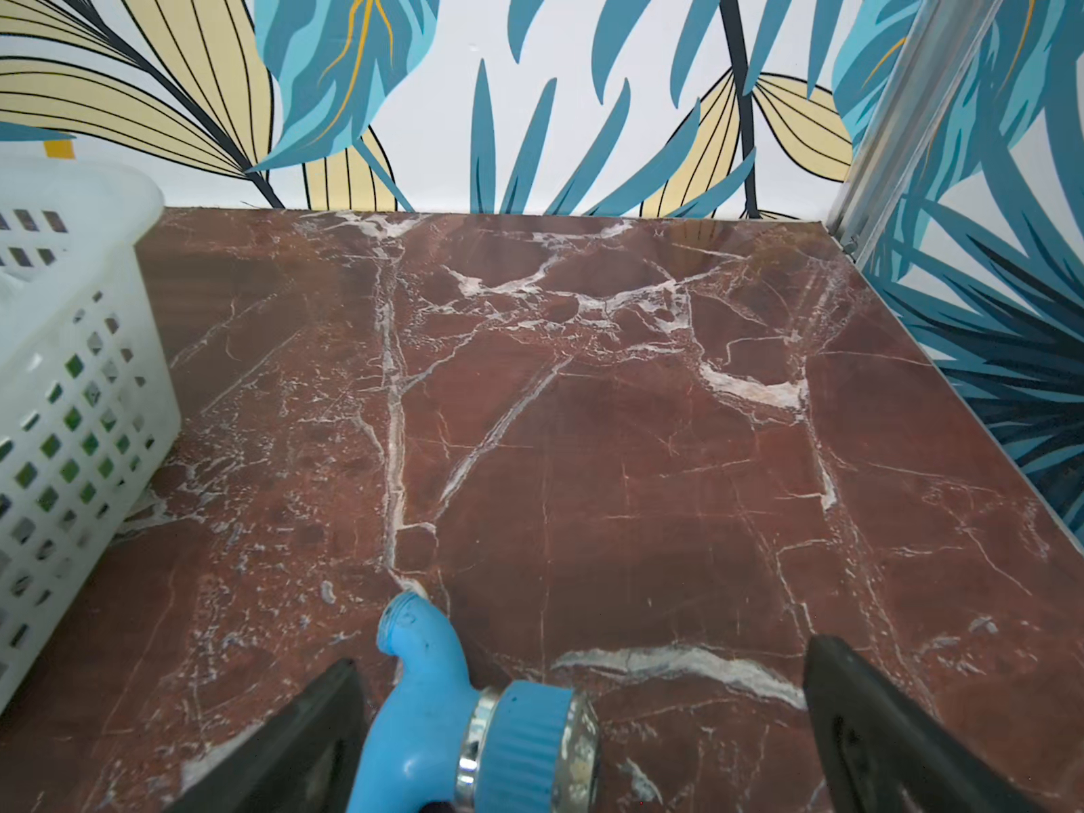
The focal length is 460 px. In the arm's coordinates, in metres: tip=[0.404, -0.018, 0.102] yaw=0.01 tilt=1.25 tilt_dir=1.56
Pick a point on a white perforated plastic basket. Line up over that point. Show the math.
White perforated plastic basket: at (61, 402)
Spot straight below the gripper: (577, 722)
Offset right in the image: about -0.166 m
Offset up in the image: about 0.069 m
Image right, in the arm's axes = (cos(yaw), sin(yaw)) = (cos(0.01), sin(0.01)) = (1.000, 0.010)
Image up, in the arm's axes = (-sin(yaw), cos(yaw)) = (-0.010, 1.000)
Move = offset right * image right + offset up * image up = -0.166 * (1.000, 0.010) + 0.069 * (-0.010, 1.000) = (-0.167, 0.067) m
Target = tip + move = (0.404, -0.018) + (-0.167, 0.067) = (0.237, 0.049) m
Length of the move = sqrt((-0.167)^2 + 0.067^2) = 0.180 m
Lined up to begin with (within 0.02 m)? 0.180 >= 0.02, so no
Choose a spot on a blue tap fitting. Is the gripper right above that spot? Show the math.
Blue tap fitting: at (495, 752)
Spot straight below the gripper: (577, 722)
Offset right in the image: about -0.022 m
Offset up in the image: about -0.007 m
Image right, in the arm's axes = (cos(yaw), sin(yaw)) = (cos(0.01), sin(0.01)) = (1.000, 0.010)
Image up, in the arm's axes = (-sin(yaw), cos(yaw)) = (-0.010, 1.000)
Move = offset right * image right + offset up * image up = -0.022 * (1.000, 0.010) + (-0.007) * (-0.010, 1.000) = (-0.022, -0.007) m
Target = tip + move = (0.404, -0.018) + (-0.022, -0.007) = (0.382, -0.025) m
Length of the move = sqrt((-0.022)^2 + (-0.007)^2) = 0.023 m
Lined up (within 0.02 m)? 0.023 >= 0.02, so no
